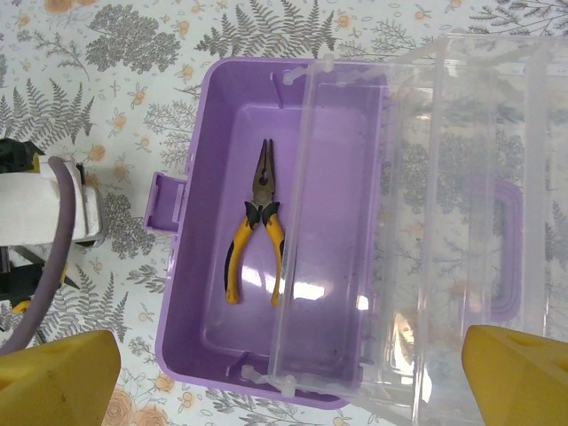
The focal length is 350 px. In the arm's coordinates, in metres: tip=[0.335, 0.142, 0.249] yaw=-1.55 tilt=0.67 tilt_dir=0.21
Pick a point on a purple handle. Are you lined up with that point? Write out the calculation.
Purple handle: at (508, 248)
Spot straight below the gripper: (326, 306)
Offset right in the image ~ 0.164 m
Offset up in the image ~ 0.049 m
Image right, in the arm's axes = (cos(yaw), sin(yaw)) = (cos(-1.55), sin(-1.55)) = (0.021, -1.000)
Image up, in the arm's axes = (-sin(yaw), cos(yaw)) = (1.000, 0.021)
Move = offset right * image right + offset up * image up = 0.164 * (0.021, -1.000) + 0.049 * (1.000, 0.021) = (0.052, -0.163) m
Target = tip + move = (0.335, 0.142) + (0.052, -0.163) = (0.387, -0.021) m
Distance to move = sqrt(0.052**2 + (-0.163)**2) = 0.171 m
Lined up (within 0.02 m)? 0.171 >= 0.02, so no
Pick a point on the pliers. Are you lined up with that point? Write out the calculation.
Pliers: at (255, 225)
Spot straight below the gripper: (326, 306)
Offset right in the image ~ -0.063 m
Offset up in the image ~ 0.076 m
Image right, in the arm's axes = (cos(yaw), sin(yaw)) = (cos(-1.55), sin(-1.55)) = (0.021, -1.000)
Image up, in the arm's axes = (-sin(yaw), cos(yaw)) = (1.000, 0.021)
Move = offset right * image right + offset up * image up = -0.063 * (0.021, -1.000) + 0.076 * (1.000, 0.021) = (0.075, 0.065) m
Target = tip + move = (0.335, 0.142) + (0.075, 0.065) = (0.410, 0.207) m
Distance to move = sqrt(0.075**2 + 0.065**2) = 0.099 m
Lined up (within 0.02 m)? 0.099 >= 0.02, so no
